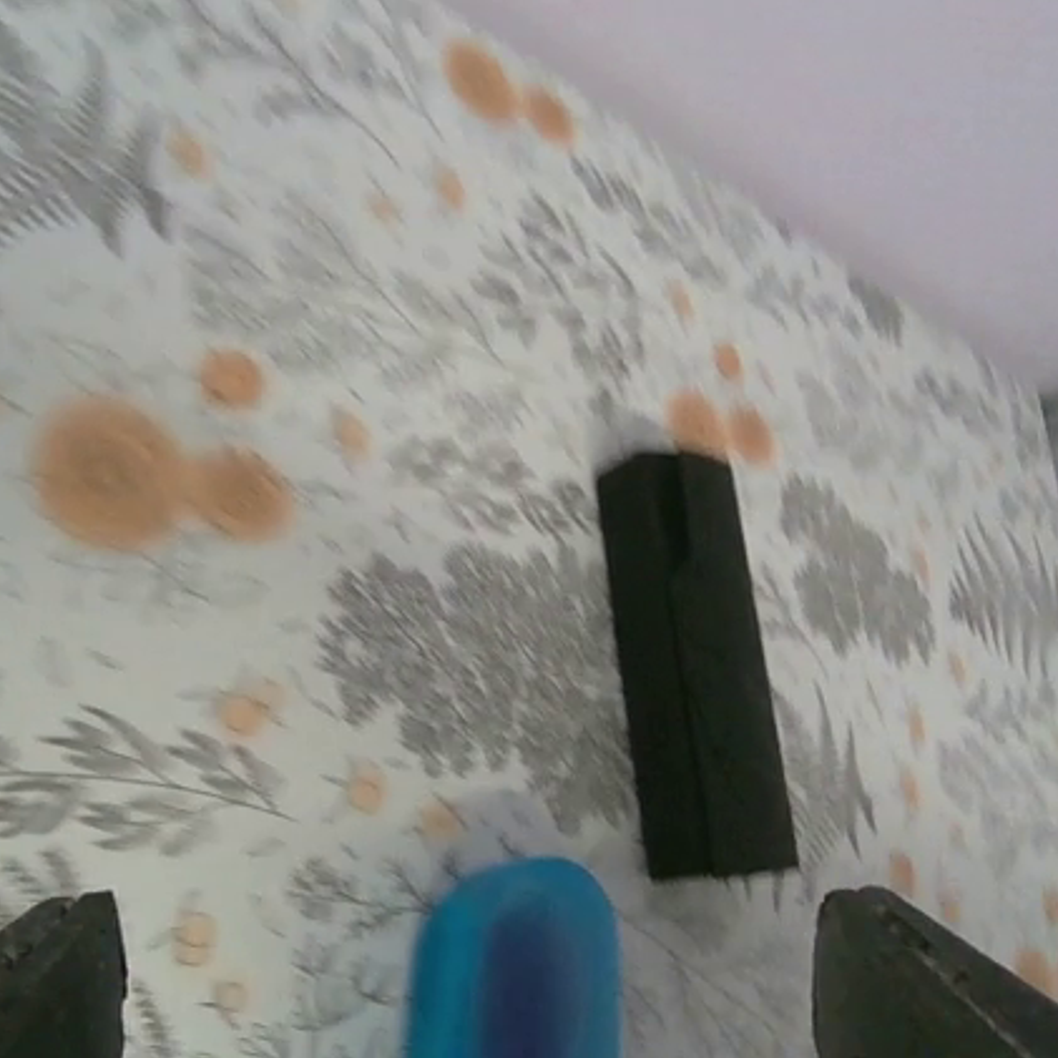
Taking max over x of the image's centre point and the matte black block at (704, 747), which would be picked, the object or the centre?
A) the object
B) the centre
A) the object
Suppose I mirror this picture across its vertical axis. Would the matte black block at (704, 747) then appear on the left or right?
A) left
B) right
A) left
